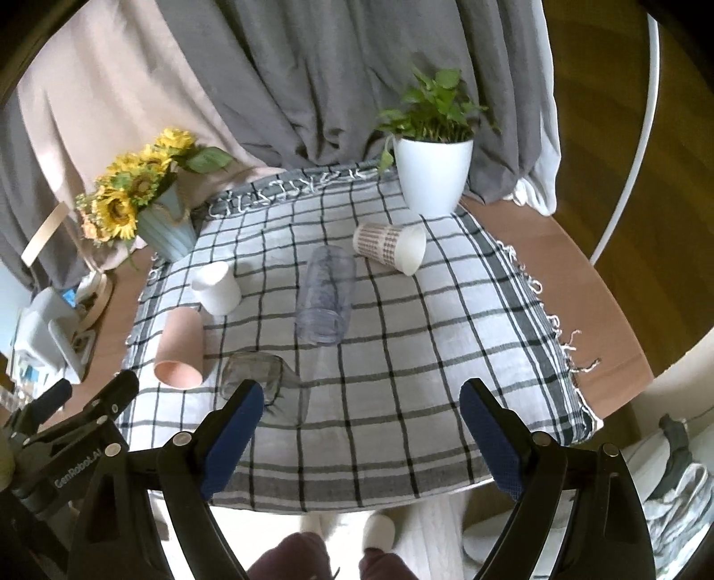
(1) what's the real distance the spot at (474, 410) to the spot at (329, 305)
In centimetres, please.
Solution: 24.2 centimetres
(2) At what distance from the camera does the spot at (474, 410) appear (centimetres)?
Solution: 9.2 centimetres
(3) What distance is the spot at (339, 217) from the camera at (centimetres)?
Solution: 51.7 centimetres
(4) How far off is the spot at (299, 520) from whoever took this picture (centimetres)?
Solution: 75.9 centimetres
(5) How far back from the lens is the spot at (378, 75) (centimetres)?
Solution: 43.1 centimetres
(6) I want to know how far the spot at (465, 317) is from the camera. In centimetres, please.
Solution: 35.3 centimetres
(7) For this image, determine the depth of the spot at (163, 141). In centimetres, please.
Solution: 35.3 centimetres
(8) Let me know the depth of the spot at (329, 305). In centimetres, please.
Solution: 31.7 centimetres
